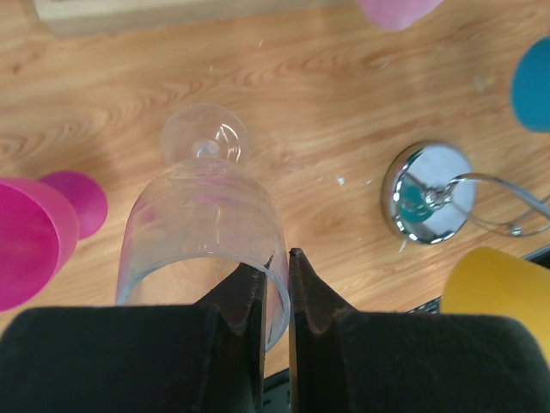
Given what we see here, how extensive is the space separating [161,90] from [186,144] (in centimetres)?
14.0

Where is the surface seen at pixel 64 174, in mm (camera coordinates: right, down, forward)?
(-226, -37, 347)

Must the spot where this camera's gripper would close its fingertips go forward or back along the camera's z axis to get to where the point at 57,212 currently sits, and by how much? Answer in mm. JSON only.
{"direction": "forward", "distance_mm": 71}

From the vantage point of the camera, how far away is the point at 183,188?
5.39 inches

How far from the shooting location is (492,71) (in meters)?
0.482

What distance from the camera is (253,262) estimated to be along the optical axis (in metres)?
0.114

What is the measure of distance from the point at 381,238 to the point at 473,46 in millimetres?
299

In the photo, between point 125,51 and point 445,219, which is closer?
point 125,51

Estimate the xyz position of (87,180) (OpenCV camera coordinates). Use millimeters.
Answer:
(-205, -31, 354)

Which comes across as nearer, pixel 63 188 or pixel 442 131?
pixel 63 188

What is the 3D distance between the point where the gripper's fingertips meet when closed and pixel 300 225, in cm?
28.6

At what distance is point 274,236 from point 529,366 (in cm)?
10.5

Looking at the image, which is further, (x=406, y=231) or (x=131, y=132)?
(x=406, y=231)

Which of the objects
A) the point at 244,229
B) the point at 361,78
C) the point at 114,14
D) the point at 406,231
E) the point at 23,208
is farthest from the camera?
the point at 406,231

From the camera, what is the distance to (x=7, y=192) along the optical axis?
8.75 inches

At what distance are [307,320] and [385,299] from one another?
18.16 inches

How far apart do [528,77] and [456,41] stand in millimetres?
221

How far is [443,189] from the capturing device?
45.3 centimetres

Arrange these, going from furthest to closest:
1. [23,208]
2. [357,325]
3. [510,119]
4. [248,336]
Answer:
[510,119], [23,208], [248,336], [357,325]

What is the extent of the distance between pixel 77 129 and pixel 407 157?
15.52 inches

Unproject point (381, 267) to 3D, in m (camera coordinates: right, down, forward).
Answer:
(0.144, 0.082, 0.480)

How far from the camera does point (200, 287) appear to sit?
152mm

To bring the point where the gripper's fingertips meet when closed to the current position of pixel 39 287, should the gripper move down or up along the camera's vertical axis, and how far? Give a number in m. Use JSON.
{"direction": "down", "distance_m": 0.032}

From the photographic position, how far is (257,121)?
1.302 ft

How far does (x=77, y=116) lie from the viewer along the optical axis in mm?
343

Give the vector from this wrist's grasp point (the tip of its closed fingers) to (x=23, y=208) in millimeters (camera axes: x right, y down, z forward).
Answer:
(-186, -19, 92)

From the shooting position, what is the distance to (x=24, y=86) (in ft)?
1.071
